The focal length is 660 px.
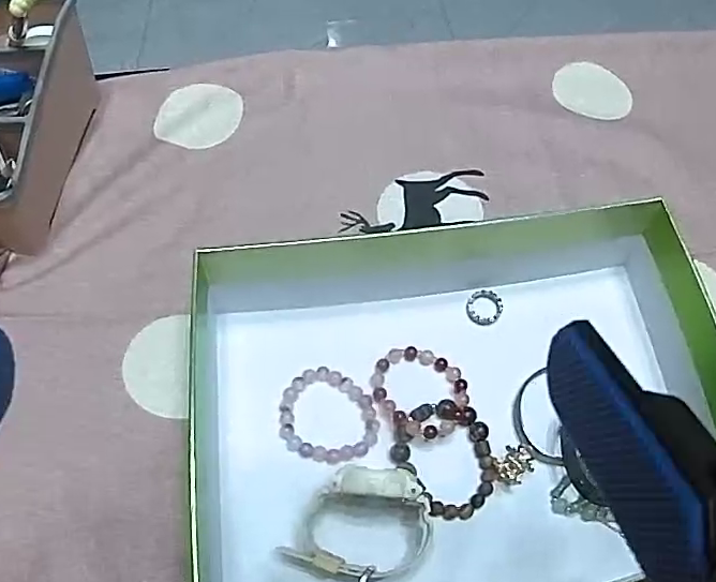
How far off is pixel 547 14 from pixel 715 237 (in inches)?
38.78

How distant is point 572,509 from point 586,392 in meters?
0.27

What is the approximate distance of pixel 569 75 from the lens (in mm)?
520

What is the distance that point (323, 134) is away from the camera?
47.7cm

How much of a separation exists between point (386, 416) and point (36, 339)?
0.22 meters

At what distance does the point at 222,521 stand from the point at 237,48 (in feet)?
3.38

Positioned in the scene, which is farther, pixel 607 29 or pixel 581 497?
pixel 607 29

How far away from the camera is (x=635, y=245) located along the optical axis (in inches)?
15.77

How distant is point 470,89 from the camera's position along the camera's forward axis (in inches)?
19.93

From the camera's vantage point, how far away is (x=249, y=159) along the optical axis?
464 millimetres

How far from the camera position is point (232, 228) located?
1.424 feet

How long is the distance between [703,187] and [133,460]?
443mm

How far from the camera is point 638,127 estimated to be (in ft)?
1.61

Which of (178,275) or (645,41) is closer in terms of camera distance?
(178,275)

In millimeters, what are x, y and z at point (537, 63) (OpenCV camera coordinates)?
(157, -187, 525)

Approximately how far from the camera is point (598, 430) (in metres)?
0.10

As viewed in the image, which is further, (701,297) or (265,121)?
(265,121)

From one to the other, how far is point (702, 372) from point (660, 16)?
123.7 cm

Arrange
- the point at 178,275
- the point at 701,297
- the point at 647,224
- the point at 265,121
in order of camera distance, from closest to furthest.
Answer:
the point at 701,297, the point at 647,224, the point at 178,275, the point at 265,121

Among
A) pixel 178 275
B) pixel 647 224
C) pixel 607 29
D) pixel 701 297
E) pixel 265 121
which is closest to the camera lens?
pixel 701 297

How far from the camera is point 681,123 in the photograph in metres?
0.50

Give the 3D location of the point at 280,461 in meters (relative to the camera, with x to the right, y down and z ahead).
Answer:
(-0.040, 0.095, 0.356)

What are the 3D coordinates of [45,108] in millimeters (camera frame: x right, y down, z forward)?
(-208, -116, 391)
